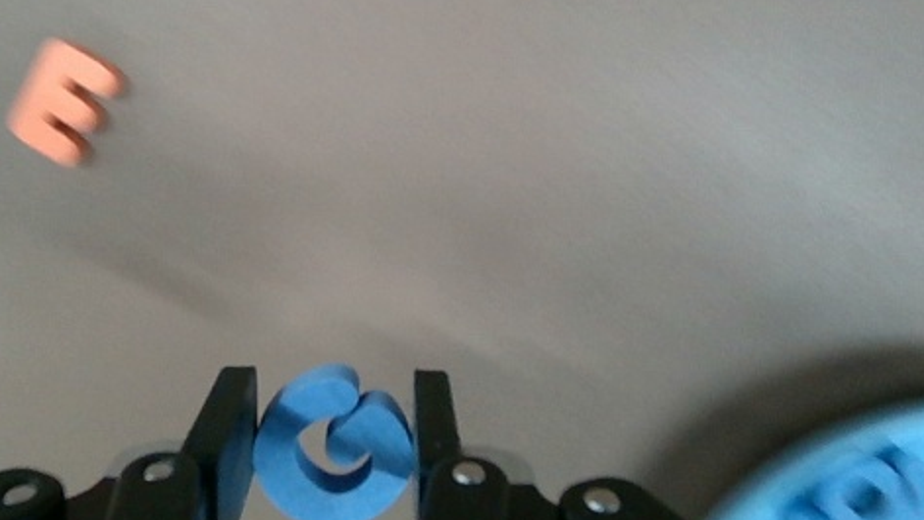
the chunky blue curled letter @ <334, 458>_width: 3 cm
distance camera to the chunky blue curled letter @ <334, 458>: 16 cm
